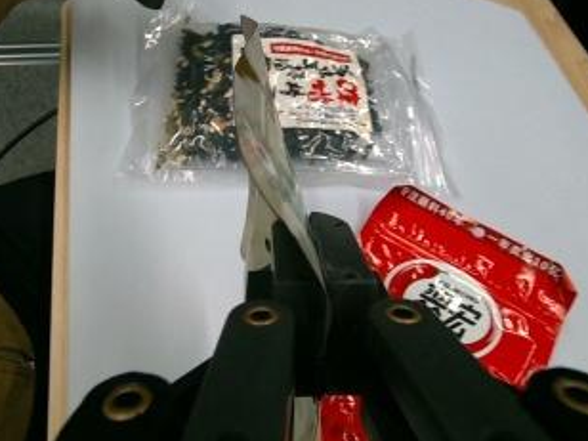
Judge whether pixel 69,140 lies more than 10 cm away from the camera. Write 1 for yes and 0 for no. 1
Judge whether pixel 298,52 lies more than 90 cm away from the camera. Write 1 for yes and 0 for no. 0
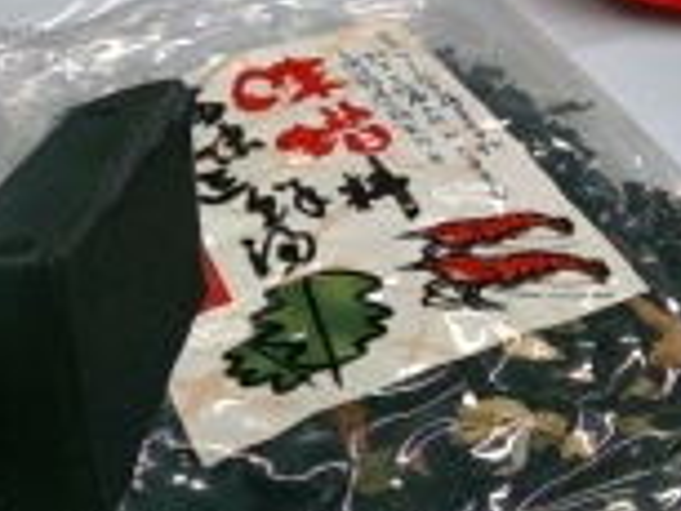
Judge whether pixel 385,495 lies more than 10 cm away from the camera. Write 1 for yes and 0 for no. 1
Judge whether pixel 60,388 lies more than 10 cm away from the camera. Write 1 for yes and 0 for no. 0
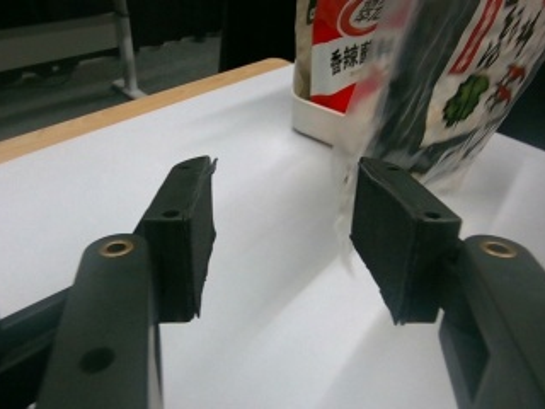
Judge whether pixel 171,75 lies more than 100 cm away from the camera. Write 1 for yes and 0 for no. 1
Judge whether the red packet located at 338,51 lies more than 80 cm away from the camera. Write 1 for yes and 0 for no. 0
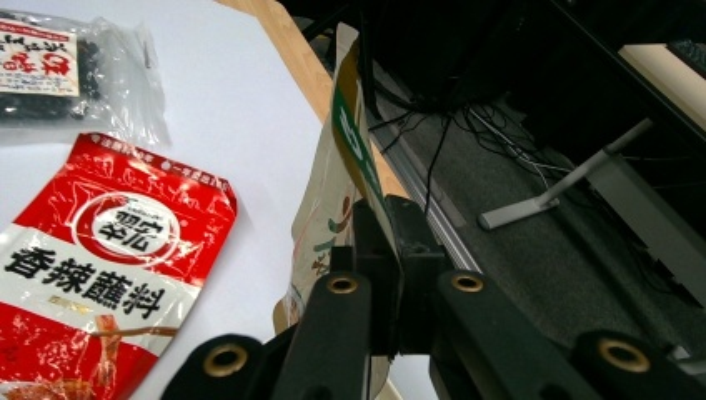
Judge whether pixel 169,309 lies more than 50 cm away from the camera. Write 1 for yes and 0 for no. 0
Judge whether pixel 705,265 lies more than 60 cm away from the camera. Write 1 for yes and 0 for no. 1
